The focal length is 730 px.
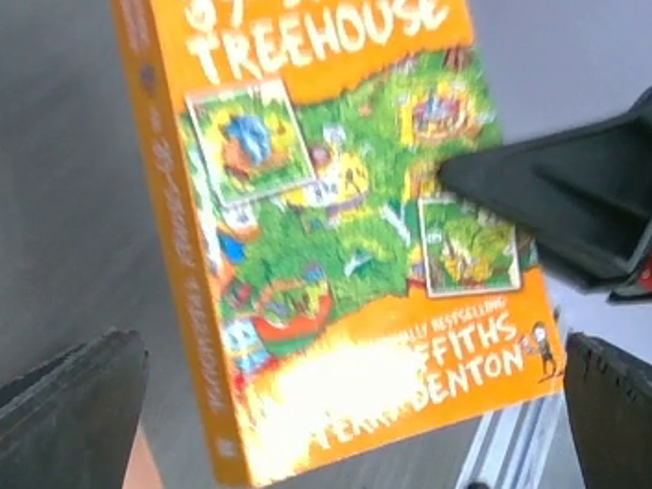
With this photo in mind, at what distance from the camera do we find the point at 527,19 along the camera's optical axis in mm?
495

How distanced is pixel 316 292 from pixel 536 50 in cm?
33.2

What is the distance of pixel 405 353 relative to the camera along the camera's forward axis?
0.262 meters

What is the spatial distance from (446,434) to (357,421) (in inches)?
11.41

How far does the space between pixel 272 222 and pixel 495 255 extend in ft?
0.297

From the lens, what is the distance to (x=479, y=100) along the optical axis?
0.287 m

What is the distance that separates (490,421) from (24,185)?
384mm

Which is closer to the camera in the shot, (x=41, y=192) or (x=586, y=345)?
(x=586, y=345)

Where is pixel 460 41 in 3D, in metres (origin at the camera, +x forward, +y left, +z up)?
(0.286, -0.054, 0.080)

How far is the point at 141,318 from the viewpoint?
0.374m

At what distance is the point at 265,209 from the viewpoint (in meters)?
0.250

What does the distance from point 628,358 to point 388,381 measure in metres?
0.148

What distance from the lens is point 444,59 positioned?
28.3 centimetres

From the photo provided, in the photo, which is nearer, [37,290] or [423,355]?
[423,355]

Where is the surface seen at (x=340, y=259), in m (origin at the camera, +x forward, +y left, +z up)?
(0.258, -0.006, -0.005)

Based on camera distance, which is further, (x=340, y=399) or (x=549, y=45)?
(x=549, y=45)

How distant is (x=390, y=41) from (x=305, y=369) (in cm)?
12.7

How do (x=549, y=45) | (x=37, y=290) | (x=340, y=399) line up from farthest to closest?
(x=549, y=45) > (x=37, y=290) > (x=340, y=399)

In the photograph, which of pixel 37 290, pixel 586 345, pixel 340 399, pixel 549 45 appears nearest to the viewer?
pixel 586 345

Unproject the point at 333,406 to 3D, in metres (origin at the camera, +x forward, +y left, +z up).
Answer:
(0.251, -0.003, -0.056)

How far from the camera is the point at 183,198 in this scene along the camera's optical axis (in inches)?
9.58

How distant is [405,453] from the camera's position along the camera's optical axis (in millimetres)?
487

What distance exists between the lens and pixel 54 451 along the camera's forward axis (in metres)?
0.107
